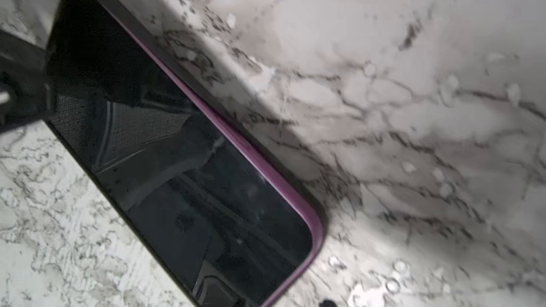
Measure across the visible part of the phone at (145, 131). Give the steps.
Real size ≈ 14.8 cm
Edge pixels: (52, 28), (286, 288)
Apparent size = √((286 − 52)² + (288 − 28)²) = 350 px
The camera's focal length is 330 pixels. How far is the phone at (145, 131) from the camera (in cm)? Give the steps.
Depth = focal length × real size ÷ apparent size = 330 × 14.8 ÷ 350 = 14.0 cm
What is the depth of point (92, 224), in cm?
17.8
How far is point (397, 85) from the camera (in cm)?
11.7
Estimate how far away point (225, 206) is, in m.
0.133
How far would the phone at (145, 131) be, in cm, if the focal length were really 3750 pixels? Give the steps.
Depth = focal length × real size ÷ apparent size = 3750 × 14.8 ÷ 350 = 158.6 cm
